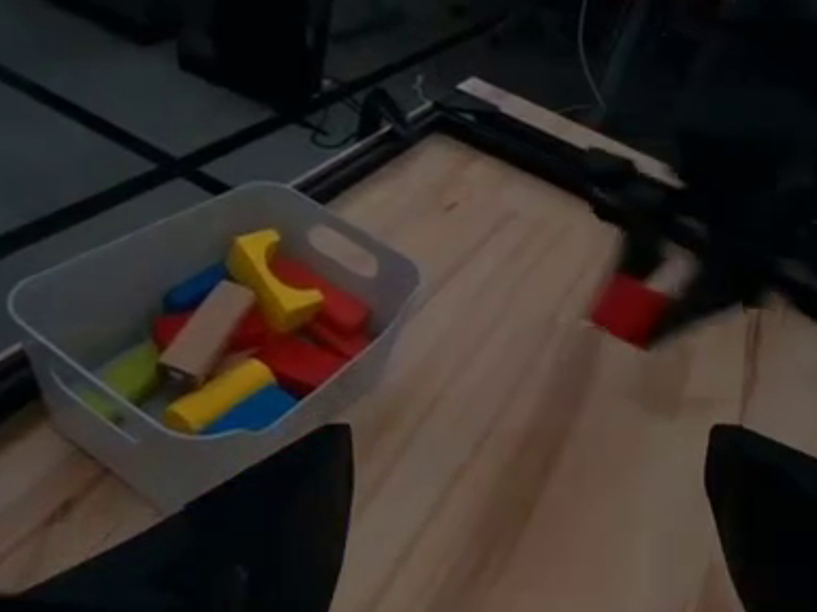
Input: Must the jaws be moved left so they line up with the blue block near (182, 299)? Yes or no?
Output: Yes
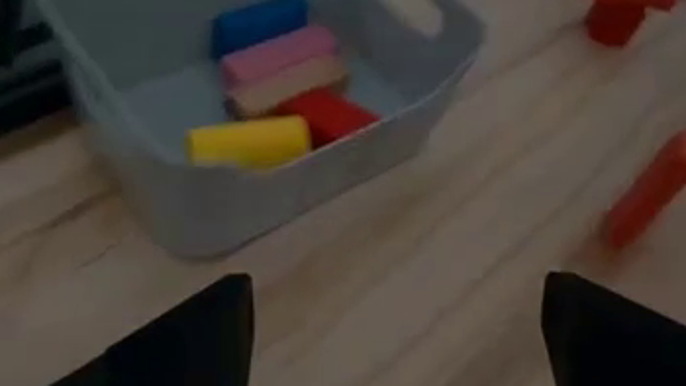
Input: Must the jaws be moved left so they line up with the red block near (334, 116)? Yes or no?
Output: Yes
